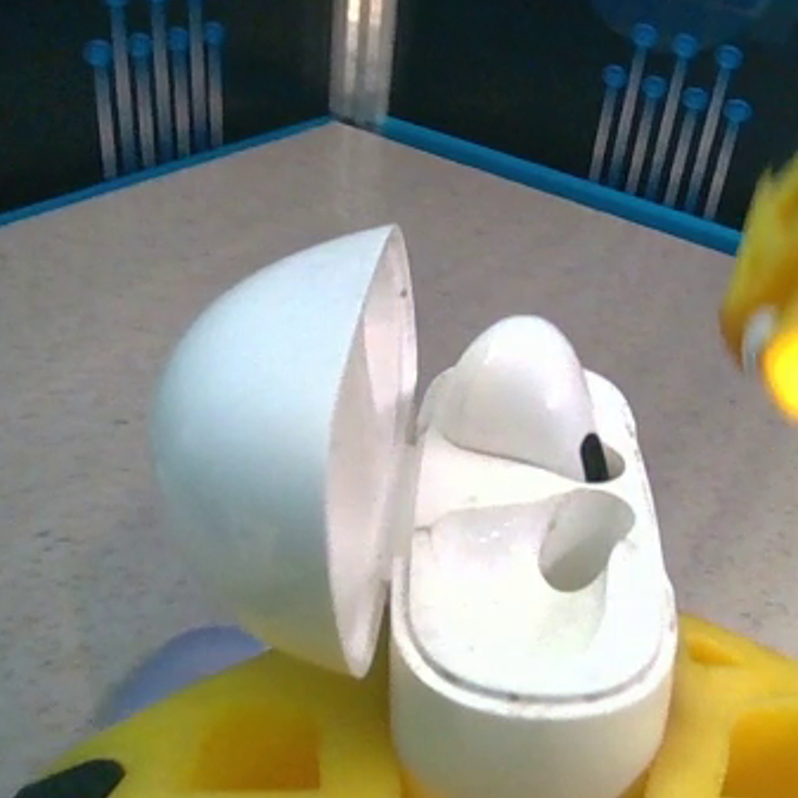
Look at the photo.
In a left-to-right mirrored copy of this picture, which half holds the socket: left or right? left
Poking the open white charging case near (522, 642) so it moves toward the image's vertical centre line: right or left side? right
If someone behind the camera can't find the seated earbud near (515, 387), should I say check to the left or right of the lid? right
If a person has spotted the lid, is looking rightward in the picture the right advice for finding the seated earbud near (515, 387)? yes
